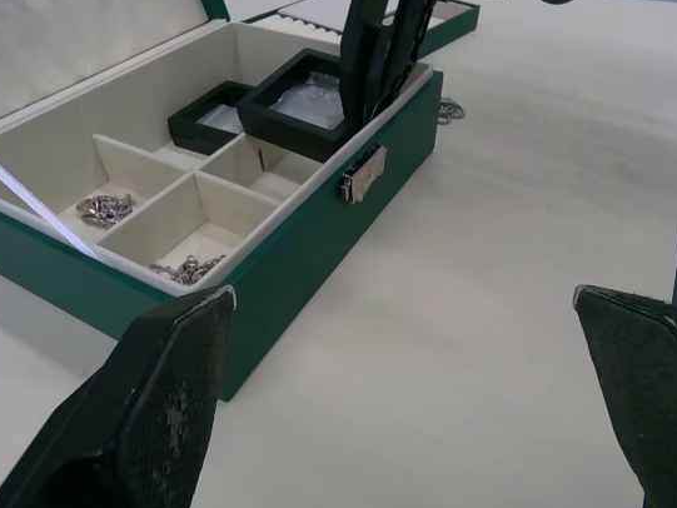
Using depth, how far is the spot at pixel 352,315 from the tray at pixel 453,11 (centimeters)? Number only. Answer: 39.7
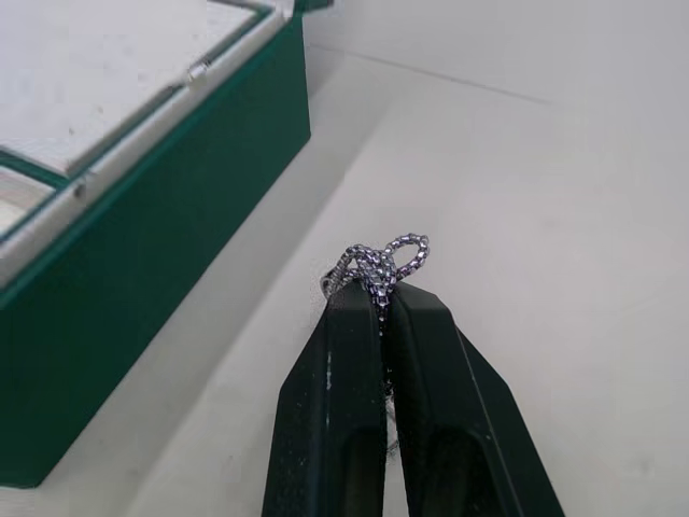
Using depth, how far is the spot at pixel 234,423 from the spot at pixel 213,486 (centimeters)? Number only. Answer: 1.8
